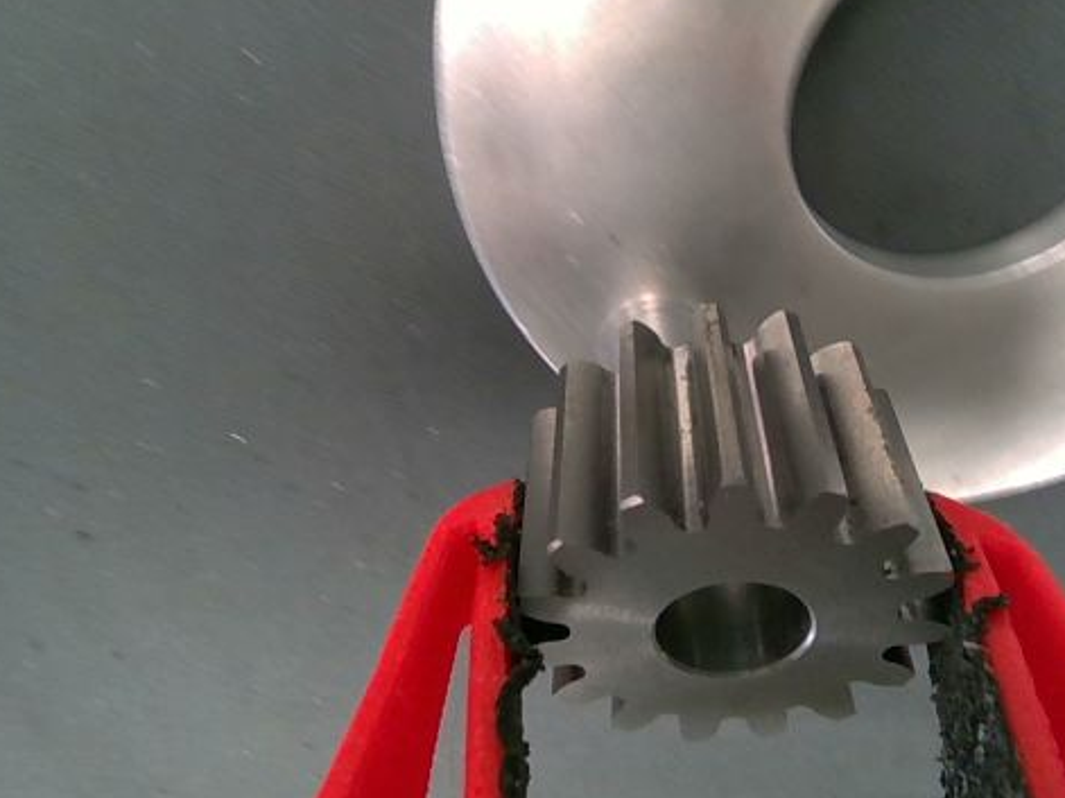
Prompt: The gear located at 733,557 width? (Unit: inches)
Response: About 1.5 inches, judging by the image.

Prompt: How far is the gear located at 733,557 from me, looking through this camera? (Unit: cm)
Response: Roughly 7.8 centimeters from the viewpoint.

